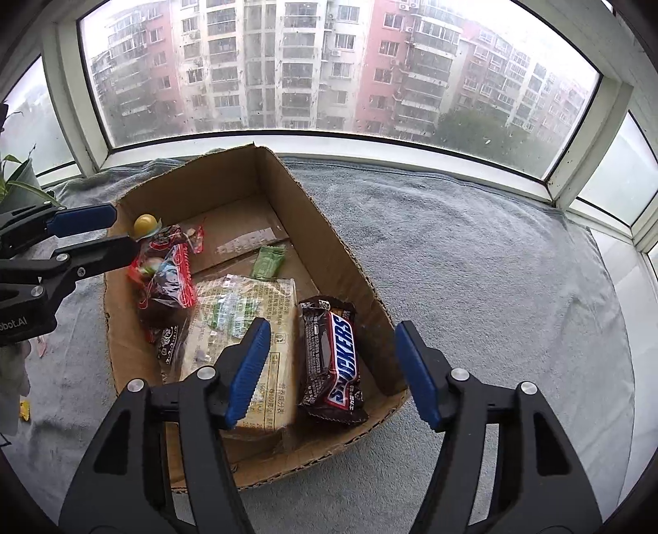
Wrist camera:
Euclidean the grey towel at 473,267–the small black packet at 167,341: 29.0 centimetres
greater camera distance (the grey towel at 473,267, the yellow ball candy at 145,224): the grey towel
the yellow ball candy at 145,224 distance from the small green packet at 268,261: 12.1 centimetres
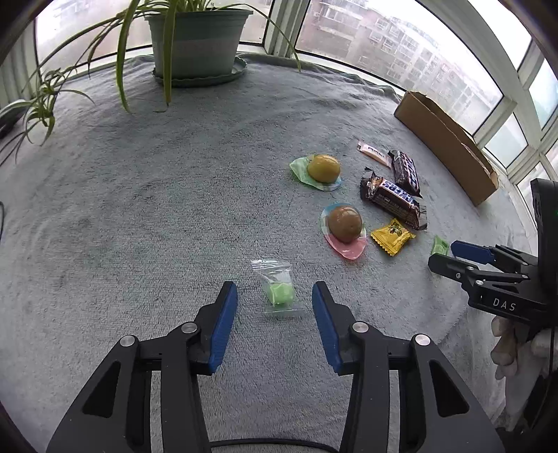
Euclidean the spot at 360,254–the fuzzy grey blanket at 140,216: 16.3 centimetres
greater camera distance (the fuzzy grey blanket at 140,216, the spot at 306,72): the spot at 306,72
the spot at 180,293 distance from the spot at 296,237: 8.6 centimetres
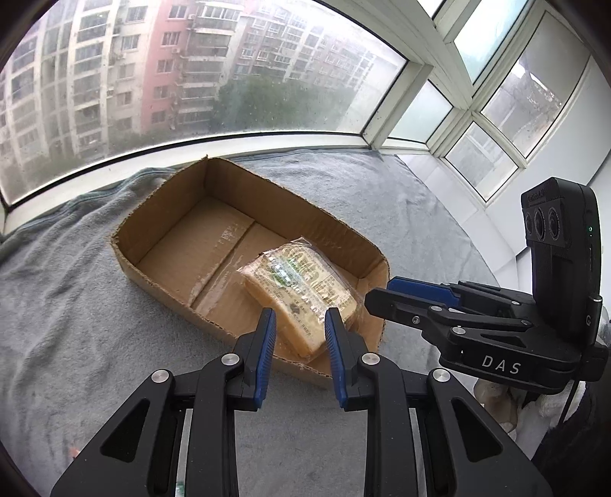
Euclidean the cardboard box at 160,213–the spot at 155,354: 14.0 centimetres
greater camera distance (the cardboard box at 160,213, the spot at 202,164): the spot at 202,164
the spot at 101,214 distance from the spot at 202,164: 14.5 centimetres
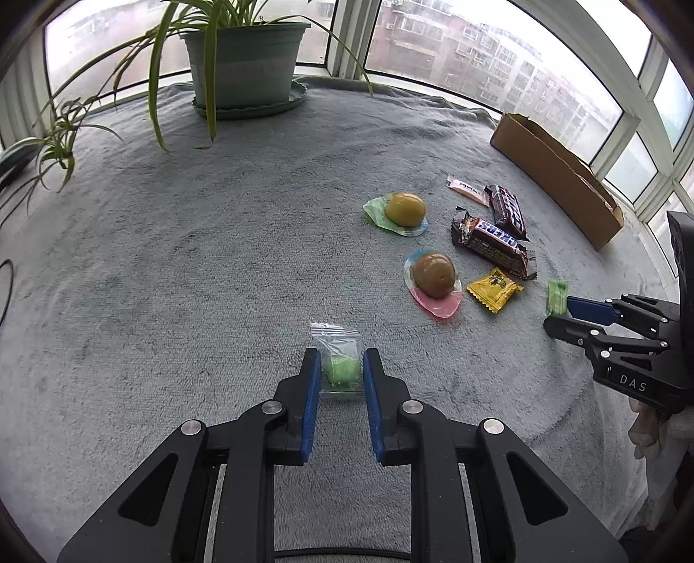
Euclidean the spot at 251,111–the small bag at 341,368: 27.1 centimetres
greater camera distance (the spot at 517,273, the small bag at 341,368): the spot at 517,273
the spot at 184,425 distance from the spot at 517,273: 21.9 centimetres
